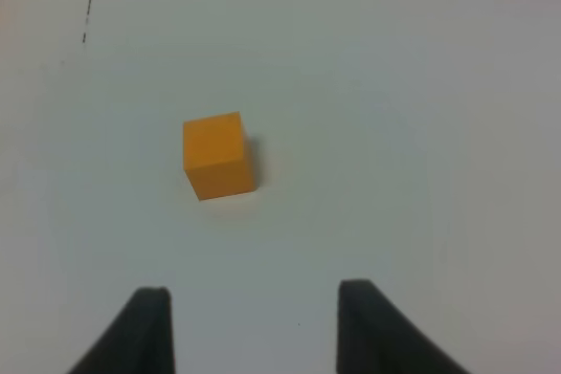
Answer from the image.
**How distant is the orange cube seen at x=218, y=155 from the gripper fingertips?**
0.291 metres.

